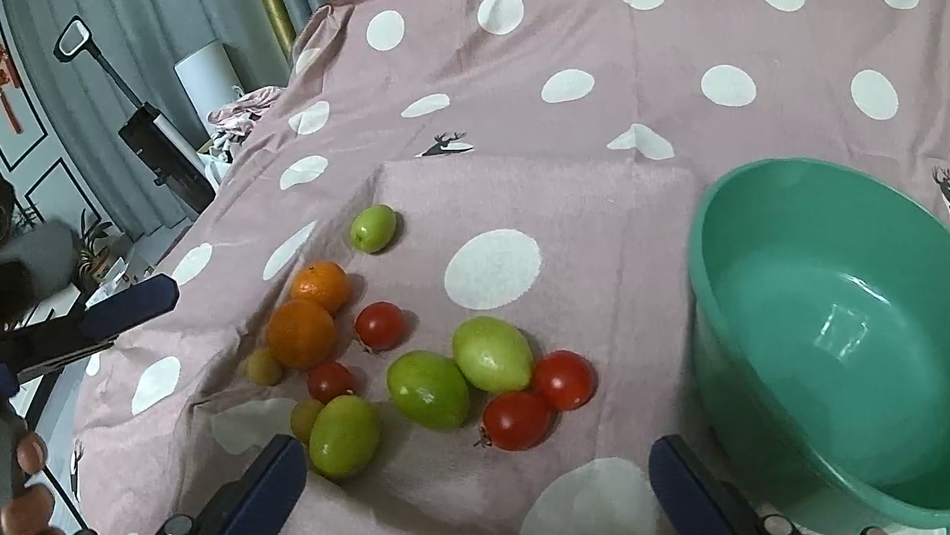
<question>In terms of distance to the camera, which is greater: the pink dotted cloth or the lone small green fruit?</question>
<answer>the pink dotted cloth</answer>
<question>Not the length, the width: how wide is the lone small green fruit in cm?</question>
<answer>4.4 cm</answer>
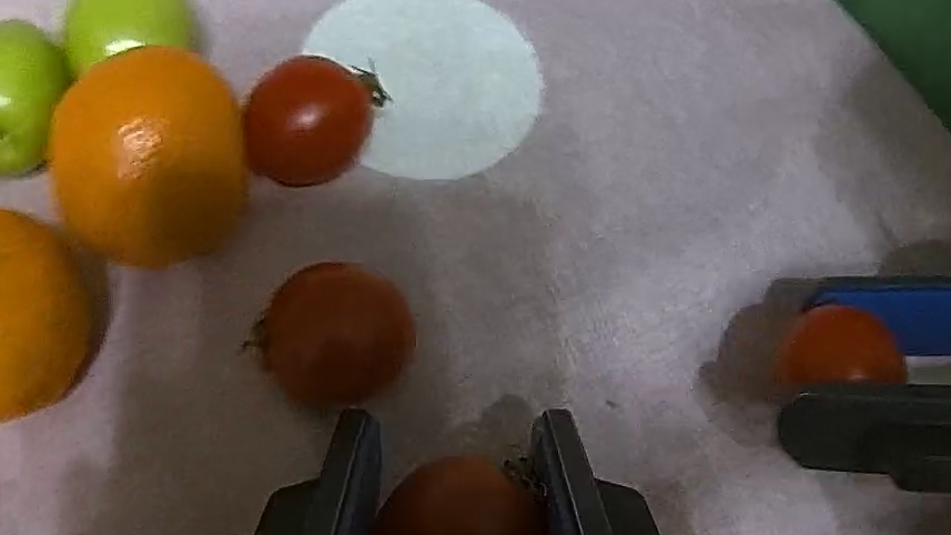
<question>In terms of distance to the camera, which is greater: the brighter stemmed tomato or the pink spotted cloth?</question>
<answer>the pink spotted cloth</answer>
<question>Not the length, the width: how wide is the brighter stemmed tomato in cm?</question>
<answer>2.9 cm</answer>
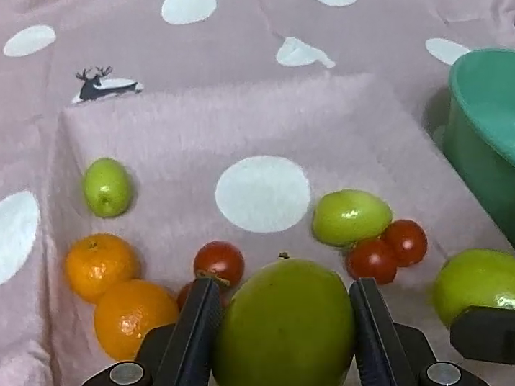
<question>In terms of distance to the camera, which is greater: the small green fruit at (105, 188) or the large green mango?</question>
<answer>the small green fruit</answer>
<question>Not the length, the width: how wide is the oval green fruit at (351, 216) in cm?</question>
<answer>3.5 cm</answer>
